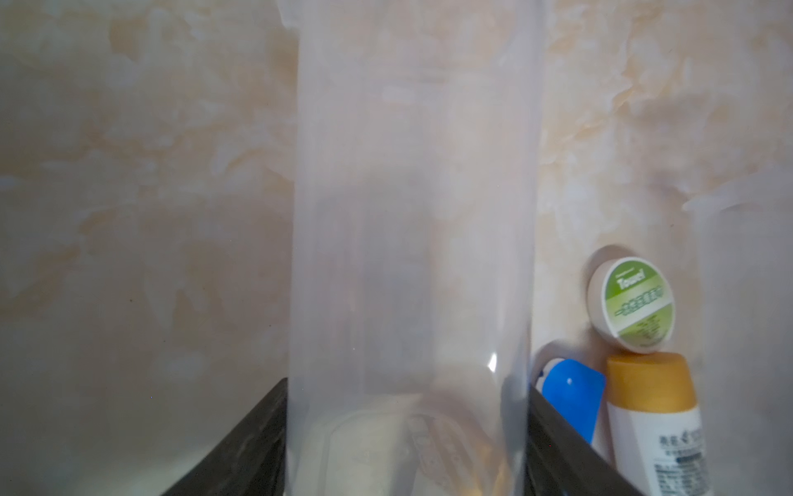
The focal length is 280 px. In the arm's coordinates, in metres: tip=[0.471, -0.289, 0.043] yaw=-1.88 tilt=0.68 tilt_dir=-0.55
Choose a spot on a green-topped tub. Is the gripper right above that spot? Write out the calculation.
Green-topped tub: at (630, 302)
Going straight down, the gripper lands at: (387, 372)
Gap right in the picture ~ 0.126 m
Gap up in the picture ~ 0.028 m
Picture right, in the arm's axes = (cos(yaw), sin(yaw)) = (cos(-1.88), sin(-1.88)) = (-0.304, -0.953)
Picture up, in the arm's axes = (-sin(yaw), cos(yaw)) = (0.953, -0.304)
Move = gap right * picture right + gap up * picture up = 0.126 * (-0.304, -0.953) + 0.028 * (0.953, -0.304) = (-0.012, -0.129) m
New position = tip + move = (0.471, -0.289) + (-0.012, -0.129) = (0.459, -0.418) m
Distance to move = sqrt((-0.012)**2 + (-0.129)**2) = 0.130 m
Lined up (within 0.02 m)? 0.130 >= 0.02, so no
